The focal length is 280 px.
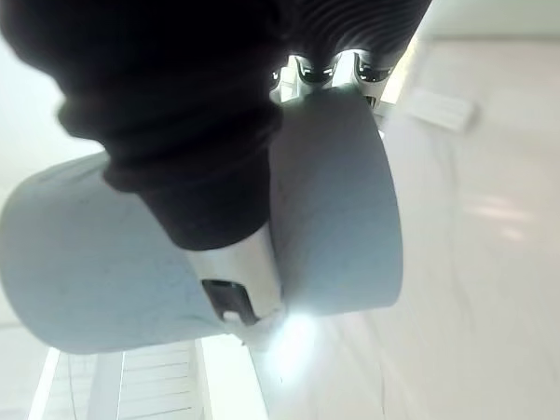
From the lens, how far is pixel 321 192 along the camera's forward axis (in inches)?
3.45

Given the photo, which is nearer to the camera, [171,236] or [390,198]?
[171,236]

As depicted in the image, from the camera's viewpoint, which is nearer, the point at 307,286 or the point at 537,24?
the point at 307,286

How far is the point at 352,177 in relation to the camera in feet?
0.287

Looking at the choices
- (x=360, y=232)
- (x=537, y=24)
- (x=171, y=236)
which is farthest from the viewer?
(x=537, y=24)

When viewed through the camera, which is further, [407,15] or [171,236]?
[407,15]

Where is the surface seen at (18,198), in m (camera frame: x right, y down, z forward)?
(-0.087, -0.004, 0.092)

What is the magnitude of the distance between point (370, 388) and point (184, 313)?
83.2 cm

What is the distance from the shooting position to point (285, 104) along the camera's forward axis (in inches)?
4.28

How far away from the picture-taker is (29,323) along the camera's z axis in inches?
3.48

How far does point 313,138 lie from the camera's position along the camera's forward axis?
0.304 ft

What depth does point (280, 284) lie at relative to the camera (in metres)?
0.092

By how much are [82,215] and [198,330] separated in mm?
53

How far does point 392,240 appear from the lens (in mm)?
91

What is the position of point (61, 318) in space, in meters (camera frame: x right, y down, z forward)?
(-0.070, 0.035, 0.087)

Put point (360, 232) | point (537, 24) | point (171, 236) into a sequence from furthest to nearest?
point (537, 24), point (360, 232), point (171, 236)

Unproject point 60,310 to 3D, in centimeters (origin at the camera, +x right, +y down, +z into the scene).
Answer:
(-6.9, 3.2, 8.6)

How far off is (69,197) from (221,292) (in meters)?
0.059

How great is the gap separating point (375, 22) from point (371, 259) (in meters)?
0.074

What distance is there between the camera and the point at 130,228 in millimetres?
86

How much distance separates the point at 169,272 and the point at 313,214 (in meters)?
0.048

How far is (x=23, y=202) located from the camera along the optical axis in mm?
90
